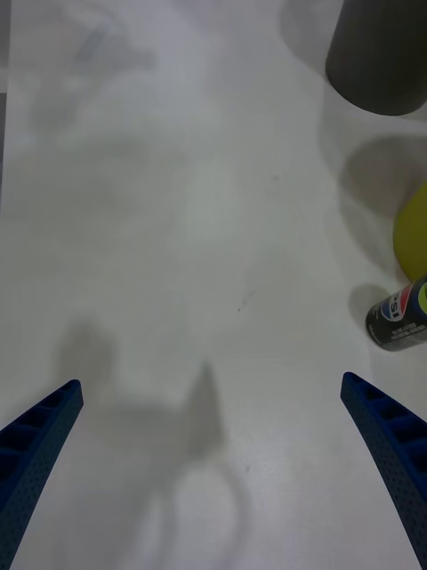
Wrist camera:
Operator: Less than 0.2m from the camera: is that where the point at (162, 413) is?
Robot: no
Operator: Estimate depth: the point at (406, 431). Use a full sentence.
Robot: From where the picture was taken, the point at (406, 431) is about 0.105m away.
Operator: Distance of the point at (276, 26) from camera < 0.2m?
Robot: no
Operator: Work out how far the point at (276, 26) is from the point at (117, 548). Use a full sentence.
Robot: The point at (117, 548) lies at a distance from the point at (276, 26) of about 0.664m.
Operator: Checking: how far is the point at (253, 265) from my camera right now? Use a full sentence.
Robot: The distance from the camera to the point at (253, 265) is 0.368m.
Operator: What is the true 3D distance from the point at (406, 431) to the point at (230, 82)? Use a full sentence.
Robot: Measured in 3D, the distance from the point at (406, 431) to the point at (230, 82) is 0.481m.
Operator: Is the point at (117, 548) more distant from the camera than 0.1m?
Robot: yes
